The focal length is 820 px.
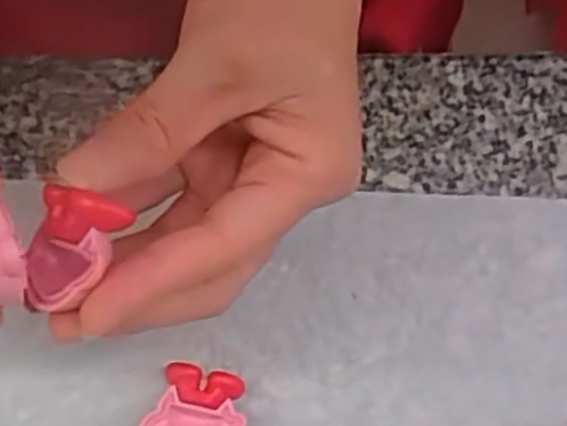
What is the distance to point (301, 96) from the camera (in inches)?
8.85

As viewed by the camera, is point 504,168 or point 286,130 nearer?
point 286,130

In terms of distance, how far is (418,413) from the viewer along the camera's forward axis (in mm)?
326

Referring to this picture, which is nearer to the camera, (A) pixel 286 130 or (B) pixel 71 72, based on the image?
(A) pixel 286 130

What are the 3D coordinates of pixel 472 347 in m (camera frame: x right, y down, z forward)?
(0.075, 0.054, 0.332)

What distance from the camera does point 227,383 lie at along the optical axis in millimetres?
316

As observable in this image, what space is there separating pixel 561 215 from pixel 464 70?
7.4cm

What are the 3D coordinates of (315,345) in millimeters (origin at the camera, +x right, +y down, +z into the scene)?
(13, 54, 334)

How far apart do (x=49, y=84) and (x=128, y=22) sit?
72 mm

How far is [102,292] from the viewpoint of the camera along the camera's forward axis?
0.694 feet

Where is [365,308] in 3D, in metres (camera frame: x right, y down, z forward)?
(0.034, 0.039, 0.337)

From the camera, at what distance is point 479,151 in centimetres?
35.2

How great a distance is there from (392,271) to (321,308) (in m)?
0.03

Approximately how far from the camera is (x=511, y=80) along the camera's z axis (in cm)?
36.0

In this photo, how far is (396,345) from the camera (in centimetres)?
33.3

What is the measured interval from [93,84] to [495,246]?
18.3cm

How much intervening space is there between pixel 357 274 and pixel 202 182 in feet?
0.36

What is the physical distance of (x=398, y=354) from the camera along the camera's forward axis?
1.090 feet

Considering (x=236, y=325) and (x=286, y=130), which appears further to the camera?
(x=236, y=325)

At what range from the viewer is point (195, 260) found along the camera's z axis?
0.22 meters

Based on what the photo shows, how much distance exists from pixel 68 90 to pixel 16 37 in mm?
77
